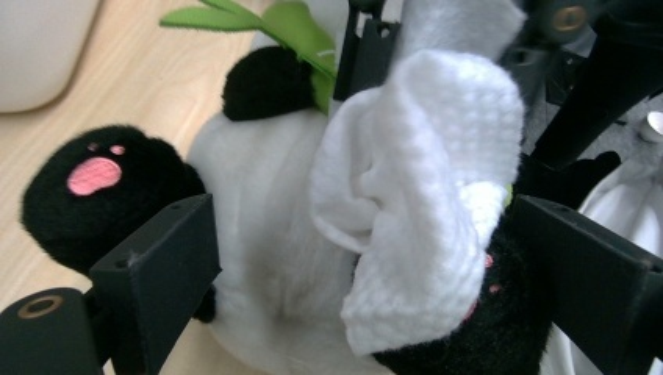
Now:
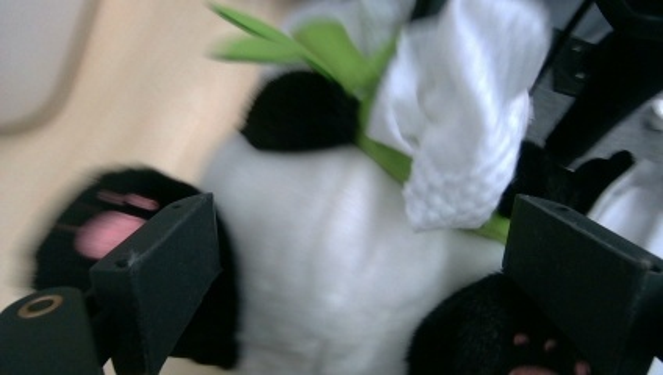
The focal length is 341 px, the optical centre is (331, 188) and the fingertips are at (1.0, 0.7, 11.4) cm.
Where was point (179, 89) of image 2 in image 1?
[180, 79]
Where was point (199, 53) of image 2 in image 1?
[201, 47]
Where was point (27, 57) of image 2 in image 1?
[35, 41]
